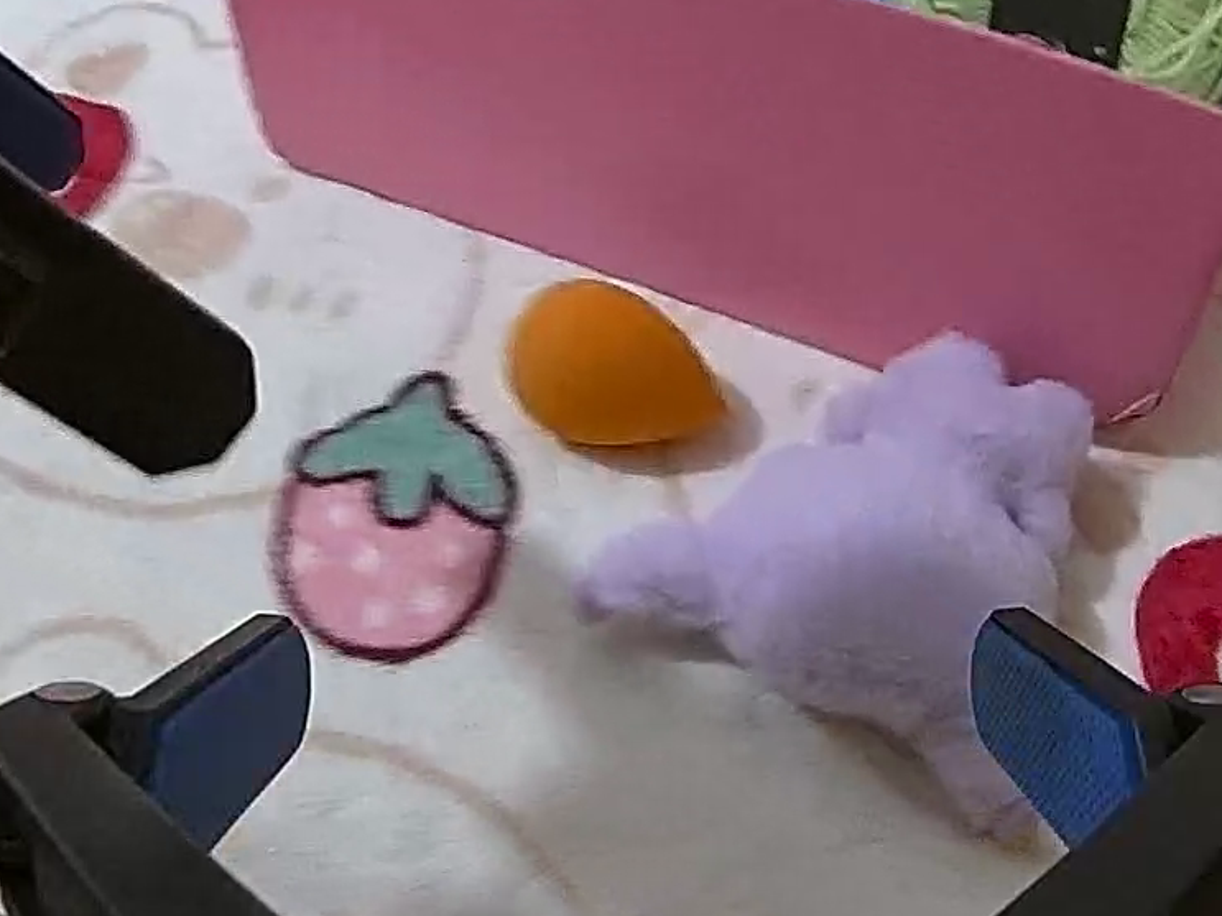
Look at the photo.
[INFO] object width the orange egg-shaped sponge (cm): 4.1
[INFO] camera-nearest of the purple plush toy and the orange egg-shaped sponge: purple plush toy
